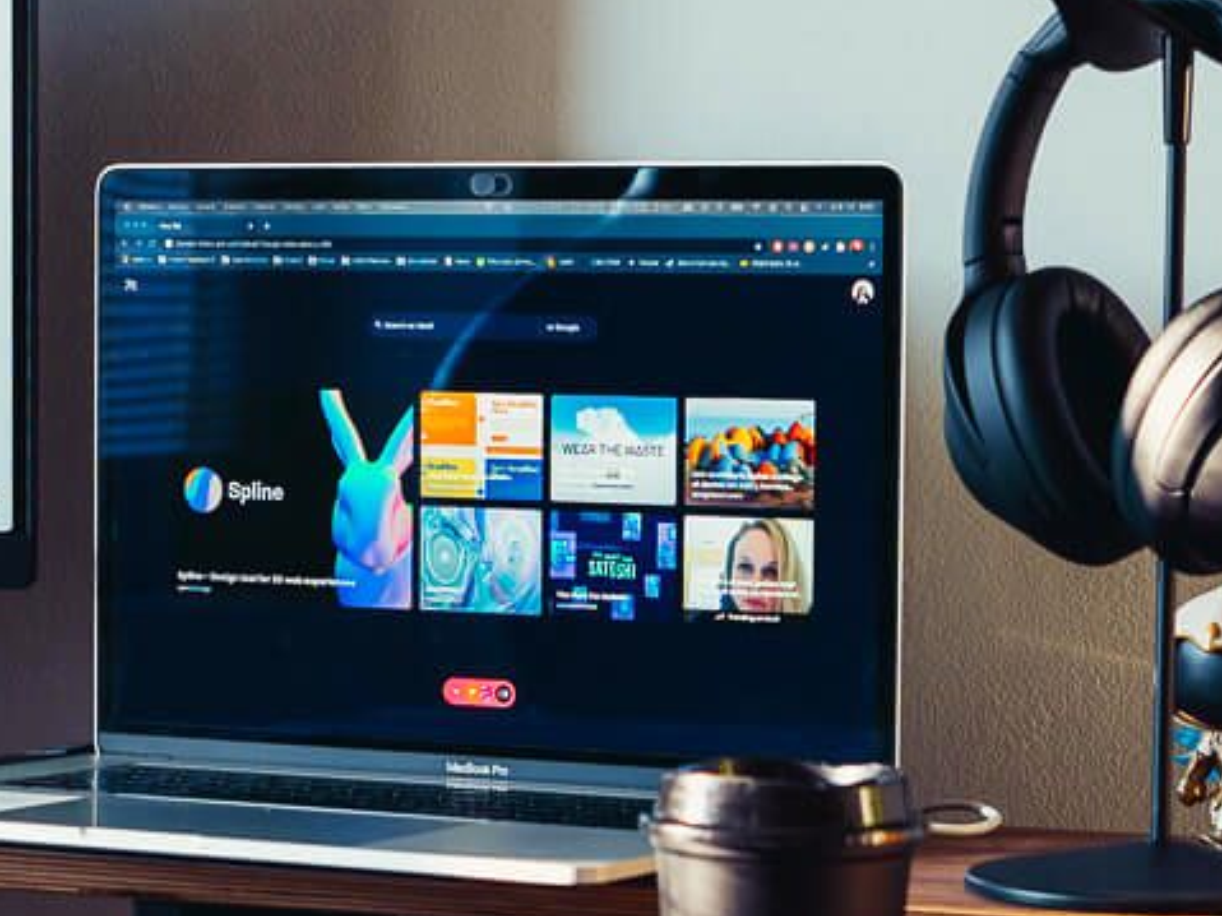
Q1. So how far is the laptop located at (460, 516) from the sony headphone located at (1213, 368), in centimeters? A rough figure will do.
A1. Estimated: 32 centimeters.

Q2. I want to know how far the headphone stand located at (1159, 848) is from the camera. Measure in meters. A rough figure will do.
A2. I'd say 1.85 meters.

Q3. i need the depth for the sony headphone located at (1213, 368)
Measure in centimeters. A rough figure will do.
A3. Looks like 178 centimeters.

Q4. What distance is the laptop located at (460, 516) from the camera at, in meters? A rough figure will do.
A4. Its depth is about 1.97 meters.

